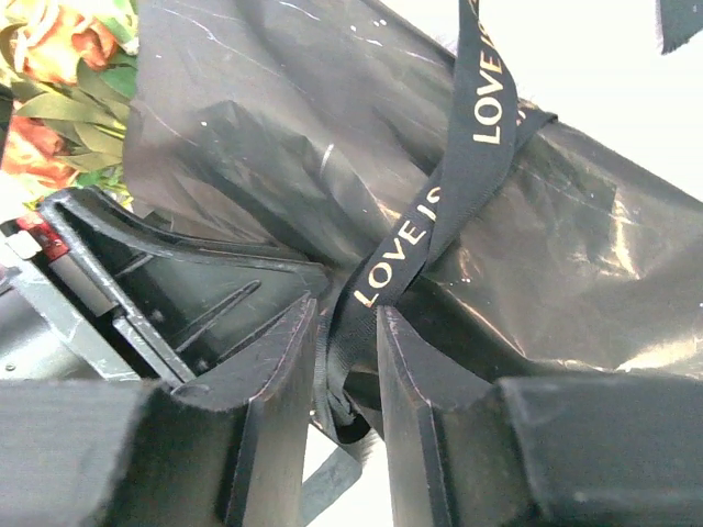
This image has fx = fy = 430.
* **the black ribbon at 483,99 side relative to gripper (left/right):** Right
* **end effector approach offset of the black ribbon at 483,99:** 6cm
